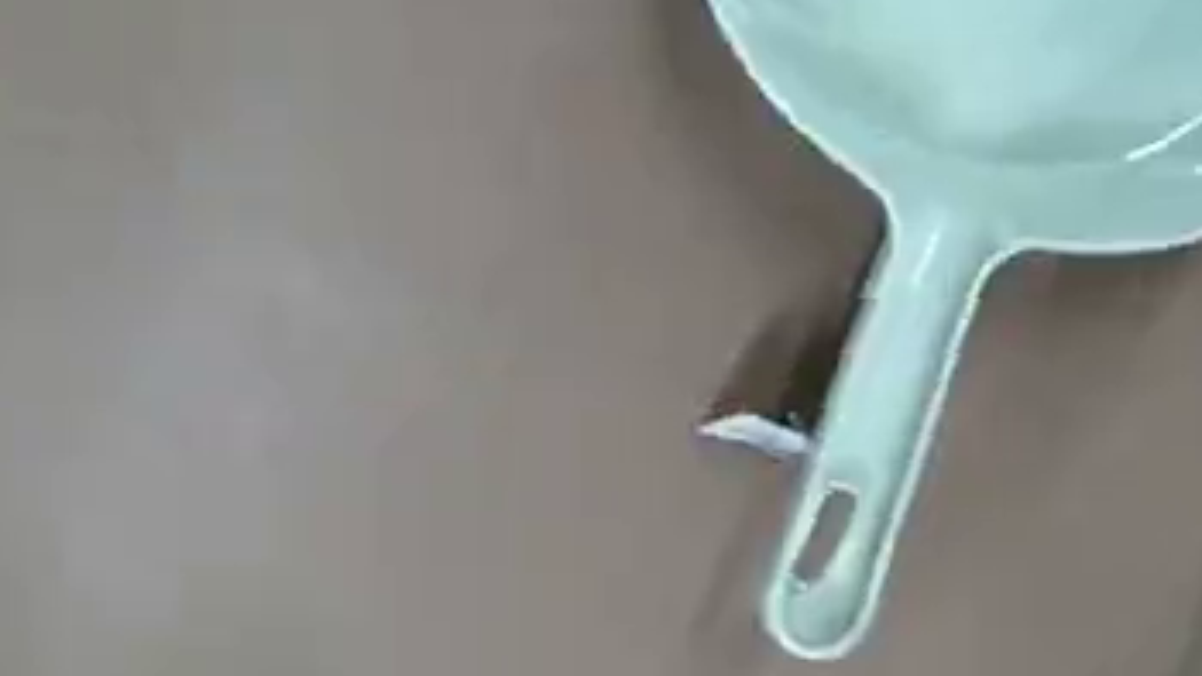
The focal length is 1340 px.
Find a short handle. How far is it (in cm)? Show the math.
Pixel: (880, 416)
Edges: (799, 652), (950, 225)
Size in pixels = sqrt((950 - 799)^2 + (652 - 225)^2) = 453 px
Physical size: about 13.0 cm
Distance from the camera = focal length * physical size / size in pixels = 1340 * 13.0 / 453 = 38.5 cm
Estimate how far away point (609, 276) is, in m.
0.44
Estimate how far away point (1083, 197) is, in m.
0.40
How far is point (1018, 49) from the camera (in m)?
0.42
